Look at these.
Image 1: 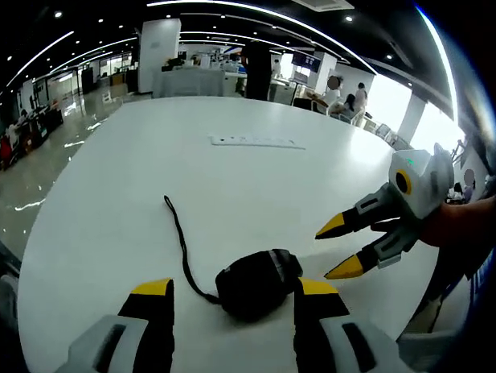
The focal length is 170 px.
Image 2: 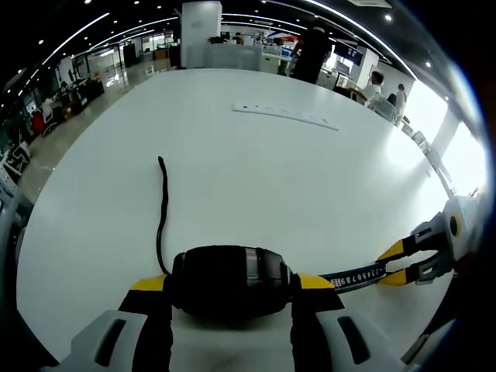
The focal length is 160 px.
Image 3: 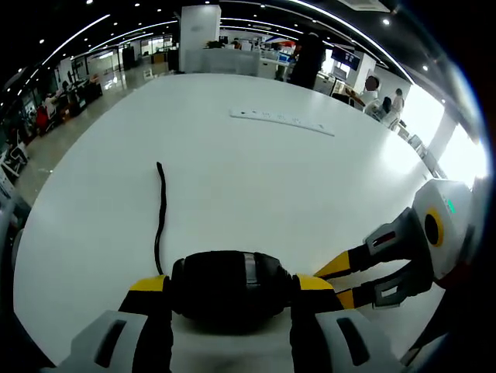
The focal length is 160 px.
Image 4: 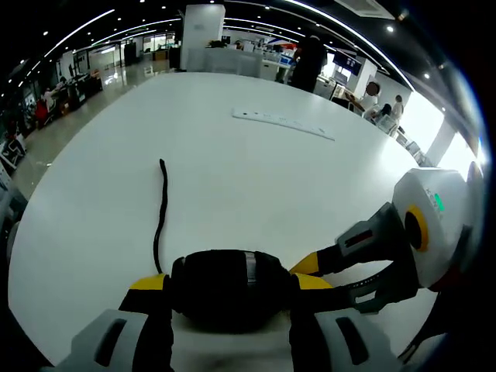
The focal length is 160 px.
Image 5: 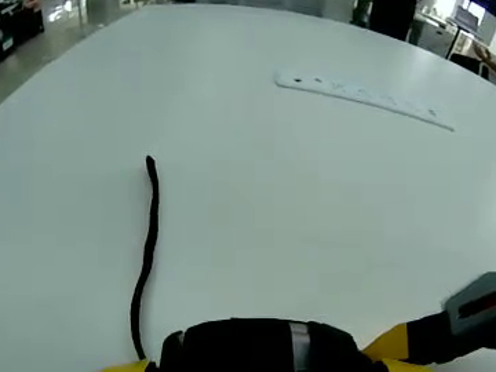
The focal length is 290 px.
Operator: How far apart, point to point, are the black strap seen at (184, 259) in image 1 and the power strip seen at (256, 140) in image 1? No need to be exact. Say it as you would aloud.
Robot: fourteen inches
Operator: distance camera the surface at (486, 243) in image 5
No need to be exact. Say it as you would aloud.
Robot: eight inches
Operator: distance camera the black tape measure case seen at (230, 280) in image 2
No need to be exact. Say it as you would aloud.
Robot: three inches
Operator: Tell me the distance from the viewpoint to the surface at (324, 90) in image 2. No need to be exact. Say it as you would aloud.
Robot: twenty-two inches
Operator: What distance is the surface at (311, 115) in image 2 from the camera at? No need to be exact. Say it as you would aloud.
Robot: fifteen inches
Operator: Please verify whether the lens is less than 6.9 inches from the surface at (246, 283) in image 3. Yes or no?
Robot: yes
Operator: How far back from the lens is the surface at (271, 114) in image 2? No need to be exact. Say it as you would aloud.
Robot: fourteen inches
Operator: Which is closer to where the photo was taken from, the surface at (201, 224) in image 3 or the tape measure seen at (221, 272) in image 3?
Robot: the tape measure seen at (221, 272) in image 3
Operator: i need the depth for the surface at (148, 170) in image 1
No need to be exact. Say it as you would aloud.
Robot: twelve inches
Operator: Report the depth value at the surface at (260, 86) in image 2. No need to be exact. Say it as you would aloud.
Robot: nineteen inches
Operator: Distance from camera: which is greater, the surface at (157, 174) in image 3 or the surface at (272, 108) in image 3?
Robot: the surface at (272, 108) in image 3
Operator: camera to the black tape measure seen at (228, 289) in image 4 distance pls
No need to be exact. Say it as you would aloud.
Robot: three inches
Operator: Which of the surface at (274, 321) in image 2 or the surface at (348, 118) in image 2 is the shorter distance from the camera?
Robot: the surface at (274, 321) in image 2
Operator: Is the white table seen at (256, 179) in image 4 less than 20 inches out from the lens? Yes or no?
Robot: yes
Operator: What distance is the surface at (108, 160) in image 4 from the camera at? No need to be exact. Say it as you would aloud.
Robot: nine inches
